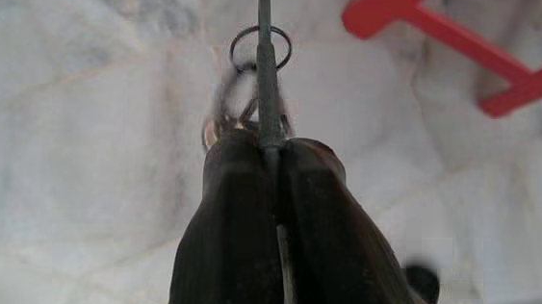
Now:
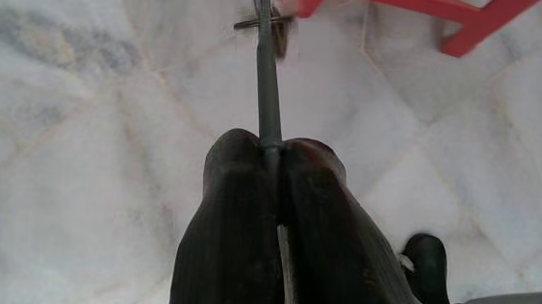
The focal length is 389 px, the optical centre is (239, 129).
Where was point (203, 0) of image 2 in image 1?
out of view
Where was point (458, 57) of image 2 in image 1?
[493, 118]
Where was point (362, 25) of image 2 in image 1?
[413, 62]
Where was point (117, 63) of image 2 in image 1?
[176, 27]
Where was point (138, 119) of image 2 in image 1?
[180, 84]
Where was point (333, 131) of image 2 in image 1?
[360, 150]
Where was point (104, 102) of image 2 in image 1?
[153, 59]
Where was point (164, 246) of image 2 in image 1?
[168, 212]
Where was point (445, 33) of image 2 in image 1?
[484, 93]
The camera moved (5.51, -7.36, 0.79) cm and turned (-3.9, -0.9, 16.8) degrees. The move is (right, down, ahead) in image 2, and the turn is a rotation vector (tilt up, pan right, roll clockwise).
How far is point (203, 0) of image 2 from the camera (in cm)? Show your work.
Match in image 1: out of view, so can't triangulate
Depth ≈ 66.6 cm
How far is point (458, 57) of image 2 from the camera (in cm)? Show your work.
Match in image 1: (493, 118)
Lens distortion: small
With the camera's turn undone = (493, 118) rotated by (3.9, 0.9, -16.8) degrees = (486, 16)
Disparity in y = 16 - 57 = -41 px
Pixels from centre = 16 - 129 = -113 px
Depth = (focal length * move down - pixels from centre * move ahead) / disparity = (389 * (-7.36) - (-113) * 0.79) / (-41) = (-2863.04 - (-89.27)) / (-41) = -2773.77 / (-41) = 67.7 cm
